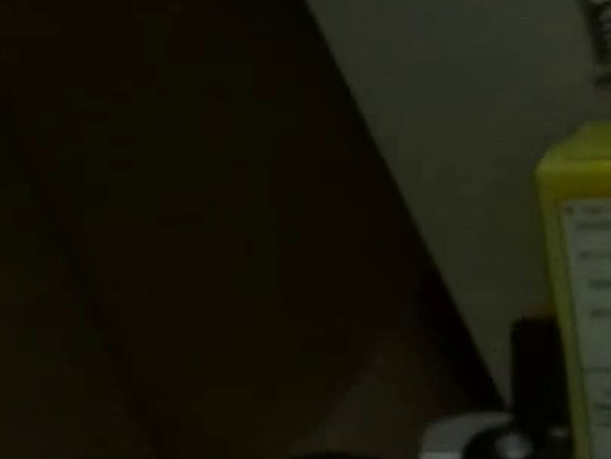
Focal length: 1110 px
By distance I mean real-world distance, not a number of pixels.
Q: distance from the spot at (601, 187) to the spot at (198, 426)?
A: ~13.4 cm
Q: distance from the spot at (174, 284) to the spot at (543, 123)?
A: ~9.9 cm
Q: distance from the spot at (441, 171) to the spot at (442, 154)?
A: ~0.3 cm
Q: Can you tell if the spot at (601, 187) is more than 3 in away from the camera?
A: yes
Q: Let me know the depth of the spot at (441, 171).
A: ~20.3 cm
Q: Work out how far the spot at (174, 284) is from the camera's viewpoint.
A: ~25.3 cm
